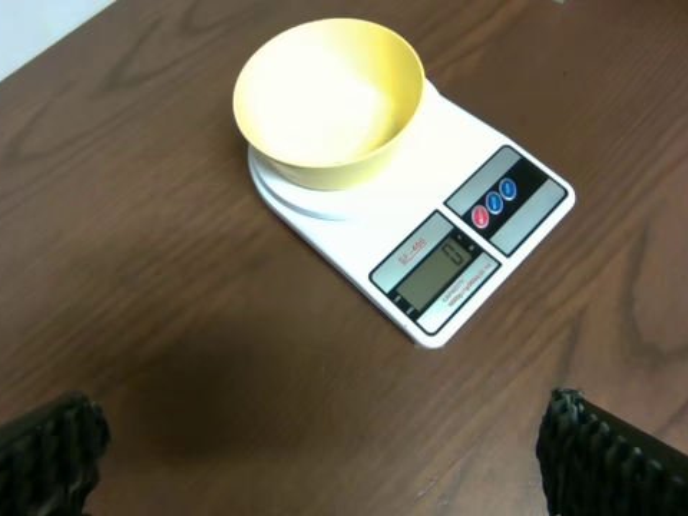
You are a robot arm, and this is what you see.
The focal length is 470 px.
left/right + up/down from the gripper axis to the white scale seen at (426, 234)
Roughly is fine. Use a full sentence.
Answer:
Move the gripper 7 cm to the right and 5 cm down.
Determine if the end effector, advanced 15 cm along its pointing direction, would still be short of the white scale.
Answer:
Yes
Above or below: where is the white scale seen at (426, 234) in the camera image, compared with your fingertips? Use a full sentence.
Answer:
The white scale seen at (426, 234) appears above the fingertips in the camera image.
